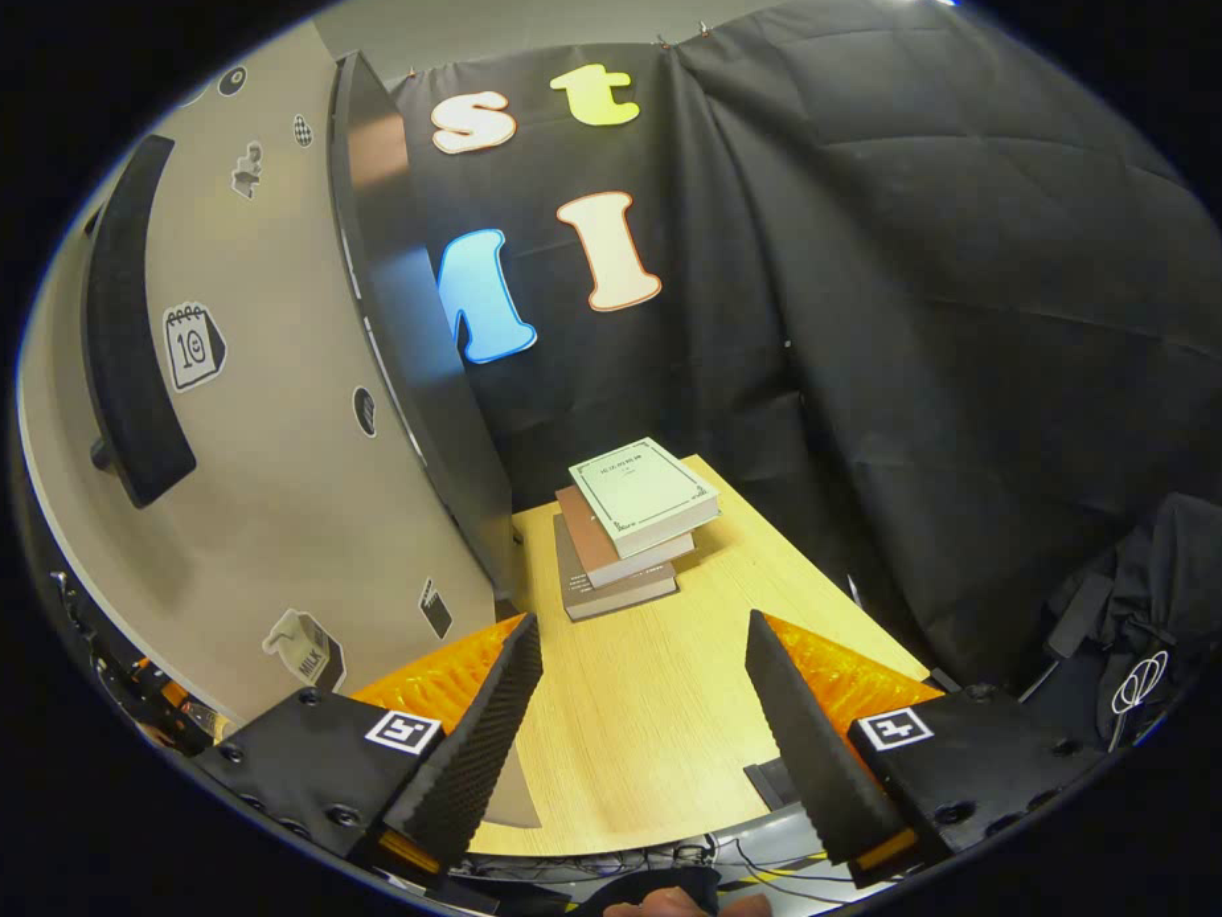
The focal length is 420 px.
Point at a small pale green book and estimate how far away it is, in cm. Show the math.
Position in the image: (653, 498)
Edge pixels: (594, 514), (690, 472)
Apparent size = sqrt((690 - 594)^2 + (514 - 472)^2) = 105 px
Actual size: about 13.1 cm
Depth = focal length * actual size / apparent size = 420 * 13.1 / 105 = 52.4 cm
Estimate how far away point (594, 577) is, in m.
0.469
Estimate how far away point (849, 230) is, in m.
0.516
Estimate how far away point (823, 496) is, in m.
0.766
